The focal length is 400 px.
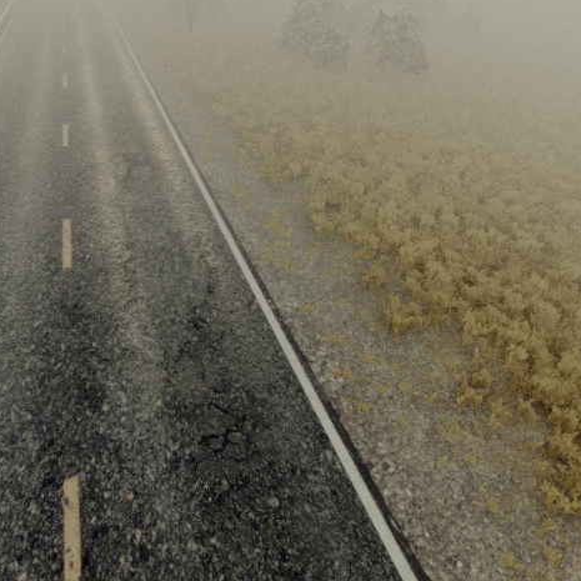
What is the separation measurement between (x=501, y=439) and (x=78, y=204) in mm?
11764

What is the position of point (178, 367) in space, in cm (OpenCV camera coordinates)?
(-195, 138, 728)

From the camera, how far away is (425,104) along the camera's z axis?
18.6 meters

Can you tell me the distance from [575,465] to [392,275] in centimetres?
533

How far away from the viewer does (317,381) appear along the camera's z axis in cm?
718

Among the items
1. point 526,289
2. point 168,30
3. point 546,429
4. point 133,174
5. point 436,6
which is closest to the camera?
point 546,429

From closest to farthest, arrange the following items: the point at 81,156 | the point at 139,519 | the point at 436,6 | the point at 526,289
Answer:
the point at 139,519
the point at 526,289
the point at 81,156
the point at 436,6

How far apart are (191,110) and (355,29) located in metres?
23.2

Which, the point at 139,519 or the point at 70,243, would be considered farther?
the point at 70,243

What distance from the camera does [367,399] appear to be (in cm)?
692

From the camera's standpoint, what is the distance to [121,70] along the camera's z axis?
2287 cm

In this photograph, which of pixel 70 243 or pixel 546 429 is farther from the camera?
pixel 70 243

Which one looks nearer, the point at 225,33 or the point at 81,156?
the point at 81,156

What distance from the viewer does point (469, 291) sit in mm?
9005

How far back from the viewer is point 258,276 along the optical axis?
31.1 feet

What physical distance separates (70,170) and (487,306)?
12771mm

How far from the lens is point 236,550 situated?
198 inches

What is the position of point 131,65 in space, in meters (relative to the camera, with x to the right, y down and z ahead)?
(-8.72, -12.56, 23.89)

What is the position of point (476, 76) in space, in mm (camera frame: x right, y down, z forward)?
(11670, -13301, 24218)

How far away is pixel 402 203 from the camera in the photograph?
11.9 m

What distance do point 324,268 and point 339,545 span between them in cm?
614

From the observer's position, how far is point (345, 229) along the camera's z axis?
34.7 feet
